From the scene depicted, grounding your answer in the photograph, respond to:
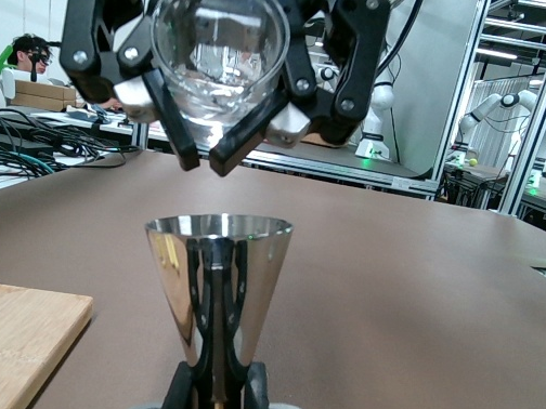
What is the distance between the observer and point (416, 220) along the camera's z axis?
1017mm

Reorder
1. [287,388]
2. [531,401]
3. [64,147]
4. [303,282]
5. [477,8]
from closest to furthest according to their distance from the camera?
1. [287,388]
2. [531,401]
3. [303,282]
4. [64,147]
5. [477,8]

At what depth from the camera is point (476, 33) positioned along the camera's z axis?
6.279 ft

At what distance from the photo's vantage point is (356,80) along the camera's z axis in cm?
20.7

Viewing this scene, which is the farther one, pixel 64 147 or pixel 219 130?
pixel 64 147

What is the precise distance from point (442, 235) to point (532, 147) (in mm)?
636

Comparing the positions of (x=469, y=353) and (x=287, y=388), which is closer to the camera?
(x=287, y=388)

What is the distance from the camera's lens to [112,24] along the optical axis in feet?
0.705

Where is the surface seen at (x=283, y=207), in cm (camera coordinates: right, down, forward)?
(2.1, 0.7, 90.0)

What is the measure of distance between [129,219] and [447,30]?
7.034 feet

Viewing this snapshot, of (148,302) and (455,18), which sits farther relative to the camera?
(455,18)

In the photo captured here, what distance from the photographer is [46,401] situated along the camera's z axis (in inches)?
9.58

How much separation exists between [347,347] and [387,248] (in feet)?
1.241

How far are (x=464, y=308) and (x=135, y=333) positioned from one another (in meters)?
0.396

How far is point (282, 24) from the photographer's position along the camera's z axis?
19.7cm

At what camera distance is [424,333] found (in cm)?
43.8

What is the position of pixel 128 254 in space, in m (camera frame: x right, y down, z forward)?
(-0.174, 0.061, 0.493)

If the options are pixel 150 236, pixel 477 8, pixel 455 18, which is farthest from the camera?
pixel 455 18

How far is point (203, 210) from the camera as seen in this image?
0.752 metres

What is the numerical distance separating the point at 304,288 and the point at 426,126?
198.6cm

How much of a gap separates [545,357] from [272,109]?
41.5 cm

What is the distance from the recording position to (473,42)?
191.4 centimetres

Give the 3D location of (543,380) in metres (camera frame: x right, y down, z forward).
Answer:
(0.248, 0.162, 0.390)
